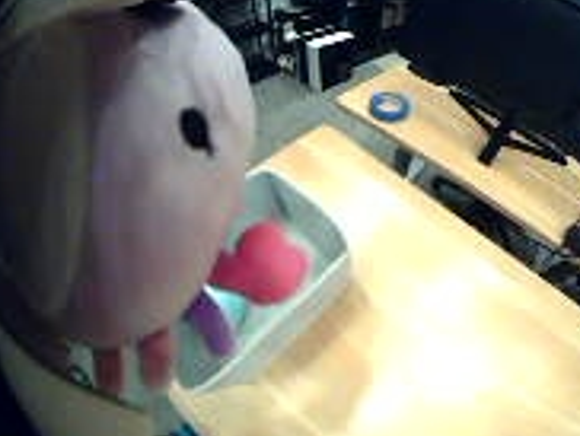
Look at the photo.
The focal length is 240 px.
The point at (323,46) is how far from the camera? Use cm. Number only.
165.5
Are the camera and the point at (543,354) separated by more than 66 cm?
No
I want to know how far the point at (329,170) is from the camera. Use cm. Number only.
62.2
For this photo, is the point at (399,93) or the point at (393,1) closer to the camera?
point at (399,93)
